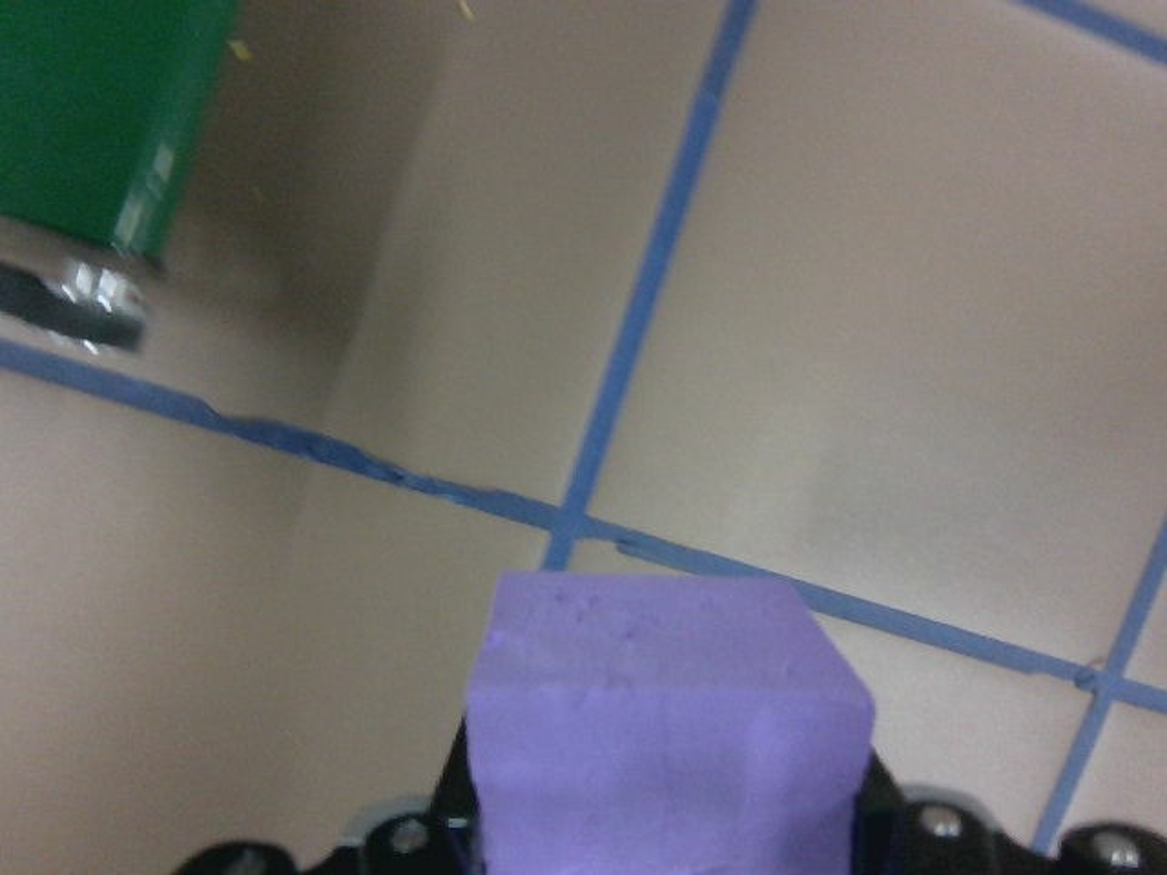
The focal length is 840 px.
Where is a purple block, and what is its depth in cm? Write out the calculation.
Pixel: (666, 724)
Edge pixels: (467, 723), (872, 723)
Apparent span = 872 - 467 = 405 px
True span ~ 5.9 cm
Depth = focal length * true span / apparent span = 840 * 5.9 / 405 = 12.2 cm
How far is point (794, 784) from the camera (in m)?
0.126
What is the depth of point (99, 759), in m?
0.304
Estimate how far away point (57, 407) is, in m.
0.287
